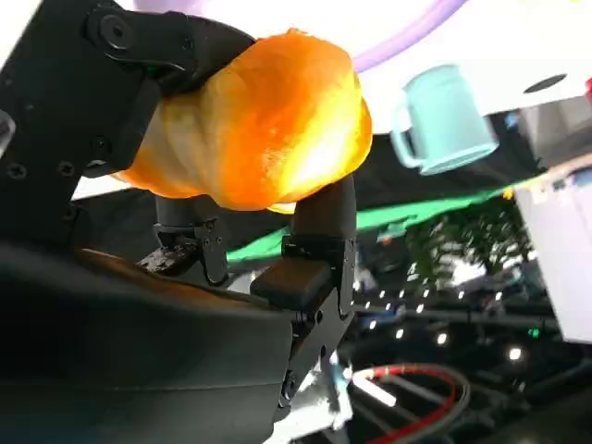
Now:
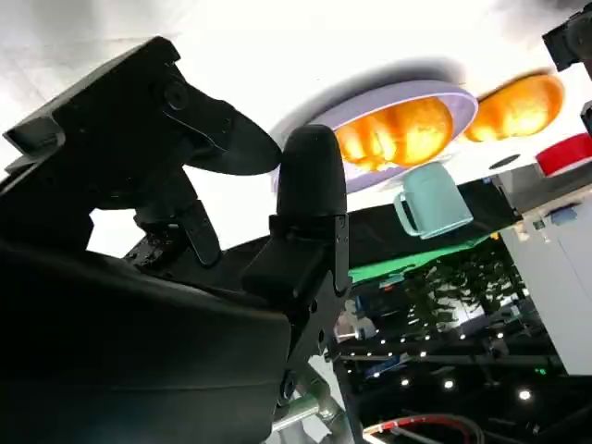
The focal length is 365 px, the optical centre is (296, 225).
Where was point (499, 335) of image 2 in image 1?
[498, 296]
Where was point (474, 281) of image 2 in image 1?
[479, 241]
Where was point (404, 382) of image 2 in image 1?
[399, 333]
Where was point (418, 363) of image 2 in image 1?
[414, 318]
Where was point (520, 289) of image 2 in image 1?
[526, 251]
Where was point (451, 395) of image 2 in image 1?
[443, 348]
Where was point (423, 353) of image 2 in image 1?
[419, 308]
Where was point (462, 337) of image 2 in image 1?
[461, 295]
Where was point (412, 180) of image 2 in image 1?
[416, 91]
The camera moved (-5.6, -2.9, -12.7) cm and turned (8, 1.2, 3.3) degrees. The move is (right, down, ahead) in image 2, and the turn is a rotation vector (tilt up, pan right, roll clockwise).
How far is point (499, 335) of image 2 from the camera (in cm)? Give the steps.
Match in image 1: (498, 296)
Lens distortion: small
With the camera's turn undone = (498, 296) rotated by (-8, -1.2, -3.3) degrees = (500, 337)
Shift in y = 337 - 335 = 2 px, too small to triangulate
Depth by eye ~ 434.6 cm
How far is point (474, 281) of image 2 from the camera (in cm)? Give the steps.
Match in image 1: (479, 241)
Lens distortion: small
With the camera's turn undone = (479, 241) rotated by (-8, -1.2, -3.3) degrees = (474, 282)
Shift in y = 282 - 281 = 1 px, too small to triangulate
Depth by eye ~ 379.2 cm
